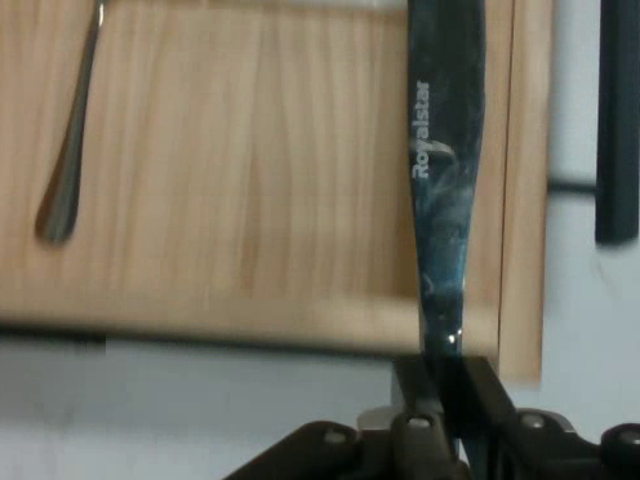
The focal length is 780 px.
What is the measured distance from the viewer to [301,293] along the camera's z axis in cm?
40.0

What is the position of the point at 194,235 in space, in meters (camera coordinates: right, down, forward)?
(-0.065, -0.002, 0.403)

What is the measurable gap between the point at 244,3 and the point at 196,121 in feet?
0.230

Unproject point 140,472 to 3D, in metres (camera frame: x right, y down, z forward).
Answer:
(-0.091, 0.118, 0.392)

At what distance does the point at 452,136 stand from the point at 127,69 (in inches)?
11.16

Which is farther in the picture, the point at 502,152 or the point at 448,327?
the point at 502,152

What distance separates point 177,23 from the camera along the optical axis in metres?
0.423

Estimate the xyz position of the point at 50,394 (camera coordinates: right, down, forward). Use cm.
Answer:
(-13.7, 7.9, 39.7)

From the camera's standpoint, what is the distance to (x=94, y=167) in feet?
1.338

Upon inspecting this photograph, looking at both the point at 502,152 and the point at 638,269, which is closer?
the point at 502,152

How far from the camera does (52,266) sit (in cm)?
39.7

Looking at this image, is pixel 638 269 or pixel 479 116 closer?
pixel 479 116

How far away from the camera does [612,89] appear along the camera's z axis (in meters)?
0.422

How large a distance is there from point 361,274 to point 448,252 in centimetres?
22.5

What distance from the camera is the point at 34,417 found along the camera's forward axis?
0.395m

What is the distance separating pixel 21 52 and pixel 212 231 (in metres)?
0.141

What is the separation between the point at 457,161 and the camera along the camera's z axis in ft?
0.580

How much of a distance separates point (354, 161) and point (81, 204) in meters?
0.143

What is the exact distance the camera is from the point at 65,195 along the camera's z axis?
404mm

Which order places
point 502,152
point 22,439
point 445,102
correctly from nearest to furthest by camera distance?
point 445,102, point 502,152, point 22,439

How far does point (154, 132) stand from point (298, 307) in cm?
14.3

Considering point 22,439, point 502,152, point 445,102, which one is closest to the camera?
point 445,102

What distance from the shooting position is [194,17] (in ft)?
1.390
